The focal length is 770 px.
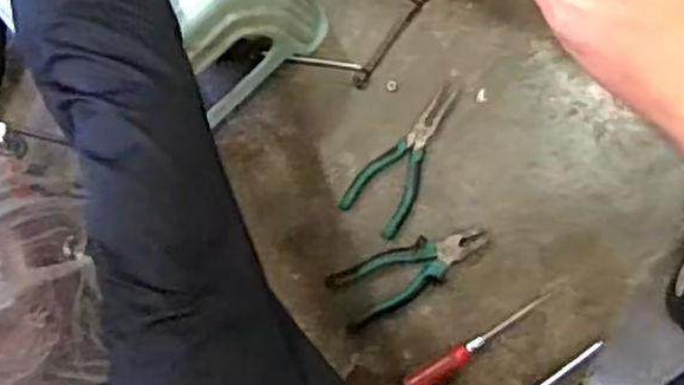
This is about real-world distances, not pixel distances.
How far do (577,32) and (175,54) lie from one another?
0.462m

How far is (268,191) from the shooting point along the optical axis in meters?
0.958

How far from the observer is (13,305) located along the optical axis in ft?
2.177

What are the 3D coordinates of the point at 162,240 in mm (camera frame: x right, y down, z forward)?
(-142, 38, 609)

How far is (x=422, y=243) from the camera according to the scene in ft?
2.905

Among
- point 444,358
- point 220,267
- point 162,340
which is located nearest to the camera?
point 162,340

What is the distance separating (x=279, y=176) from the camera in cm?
95.4

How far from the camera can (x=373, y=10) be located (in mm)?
933

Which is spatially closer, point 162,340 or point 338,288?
point 162,340

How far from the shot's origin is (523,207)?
90.7 cm

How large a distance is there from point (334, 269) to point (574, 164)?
0.309m

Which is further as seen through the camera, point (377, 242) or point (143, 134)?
point (377, 242)

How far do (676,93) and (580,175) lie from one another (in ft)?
1.966

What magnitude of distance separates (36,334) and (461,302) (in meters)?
0.466

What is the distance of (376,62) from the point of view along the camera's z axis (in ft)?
3.052

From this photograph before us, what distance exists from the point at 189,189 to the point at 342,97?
34.8 cm

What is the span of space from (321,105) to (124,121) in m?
0.352

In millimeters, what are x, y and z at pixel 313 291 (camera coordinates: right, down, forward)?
(-35, 120, 936)

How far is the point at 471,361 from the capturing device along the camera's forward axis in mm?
906

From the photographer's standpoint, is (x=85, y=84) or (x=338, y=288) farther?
(x=338, y=288)

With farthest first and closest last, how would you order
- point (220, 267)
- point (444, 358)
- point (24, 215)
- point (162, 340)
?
1. point (444, 358)
2. point (24, 215)
3. point (220, 267)
4. point (162, 340)

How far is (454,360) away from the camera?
2.816 feet

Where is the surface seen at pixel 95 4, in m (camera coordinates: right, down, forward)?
(-0.218, -0.166, 0.677)
